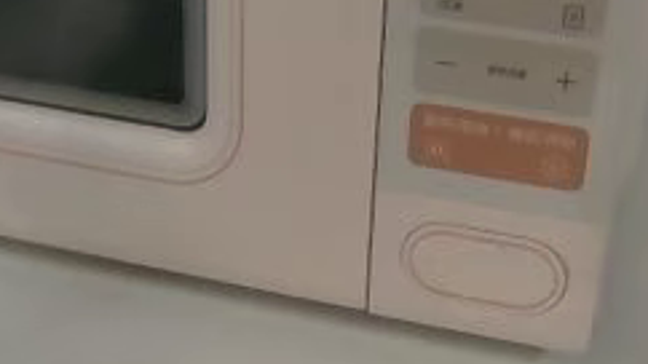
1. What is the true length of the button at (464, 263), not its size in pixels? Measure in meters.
0.057
